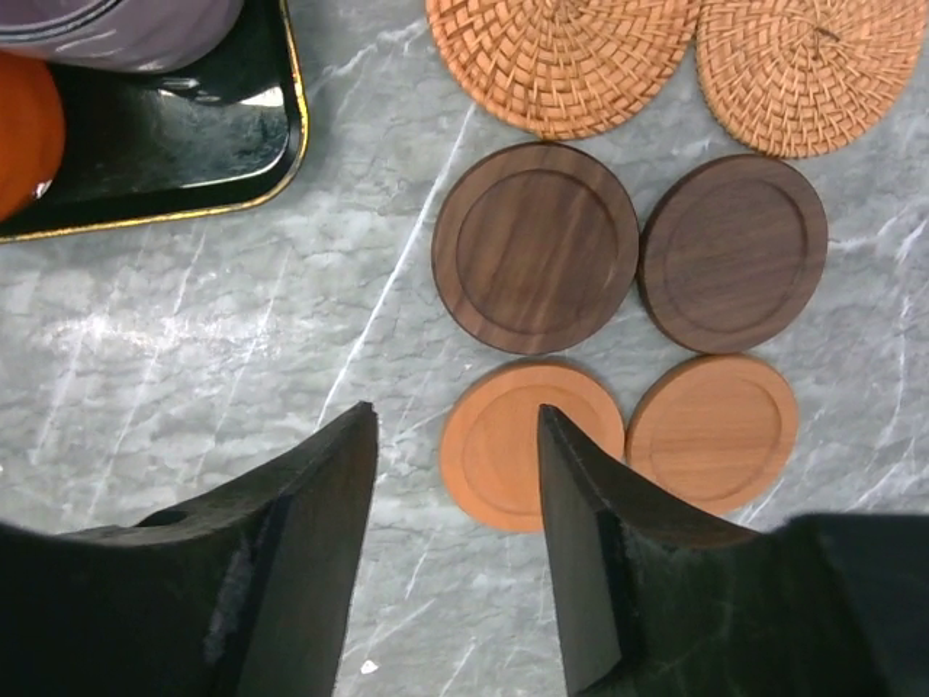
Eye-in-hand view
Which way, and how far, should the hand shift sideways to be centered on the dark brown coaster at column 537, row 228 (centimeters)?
Roughly 3 centimeters to the right for the dark brown coaster at column 537, row 228.
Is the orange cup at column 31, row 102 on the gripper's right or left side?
Should be left.
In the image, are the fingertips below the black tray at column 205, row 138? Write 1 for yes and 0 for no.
1.
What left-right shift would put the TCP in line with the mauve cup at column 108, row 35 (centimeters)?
8 centimeters to the left, roughly.
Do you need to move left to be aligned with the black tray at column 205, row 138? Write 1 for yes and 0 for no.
1
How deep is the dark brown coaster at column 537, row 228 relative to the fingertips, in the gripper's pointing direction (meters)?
I'd say 0.11 meters.
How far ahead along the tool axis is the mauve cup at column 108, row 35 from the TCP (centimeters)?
6 centimeters in the pointing direction.
